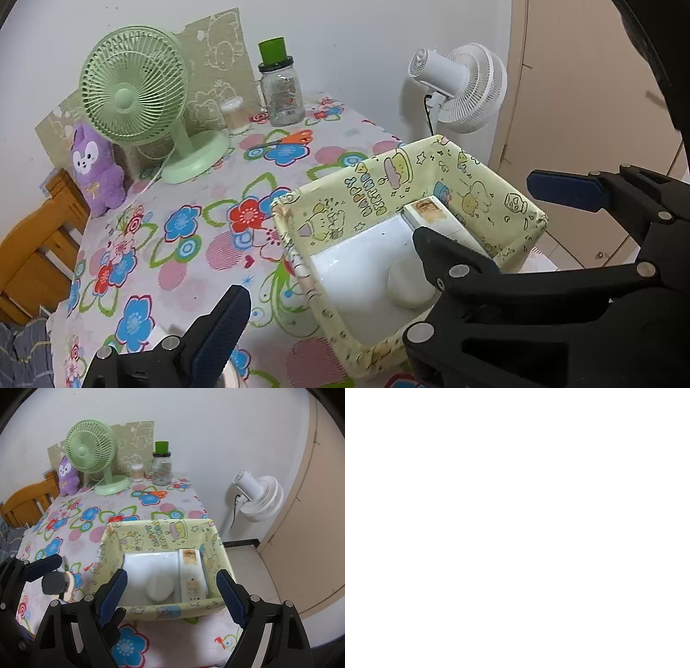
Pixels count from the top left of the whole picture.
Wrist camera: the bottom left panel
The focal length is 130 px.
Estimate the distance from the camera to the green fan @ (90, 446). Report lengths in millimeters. 292 mm
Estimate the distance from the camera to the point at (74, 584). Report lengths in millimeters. 223 mm
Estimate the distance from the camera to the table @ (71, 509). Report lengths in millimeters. 422 mm
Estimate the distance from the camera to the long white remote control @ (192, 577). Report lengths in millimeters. 235 mm
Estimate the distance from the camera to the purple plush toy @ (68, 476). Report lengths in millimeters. 439 mm
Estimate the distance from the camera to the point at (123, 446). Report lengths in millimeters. 491 mm
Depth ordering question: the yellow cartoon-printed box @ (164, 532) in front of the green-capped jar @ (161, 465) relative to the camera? yes
